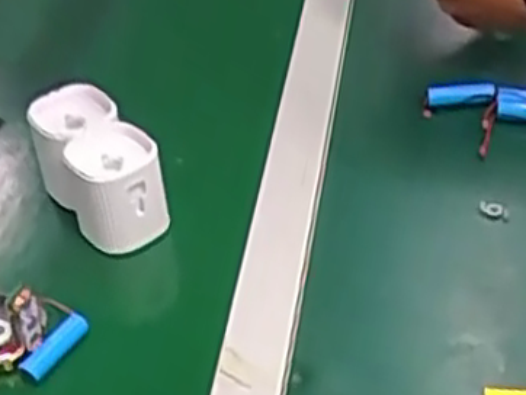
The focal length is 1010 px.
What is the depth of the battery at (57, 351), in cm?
59.7
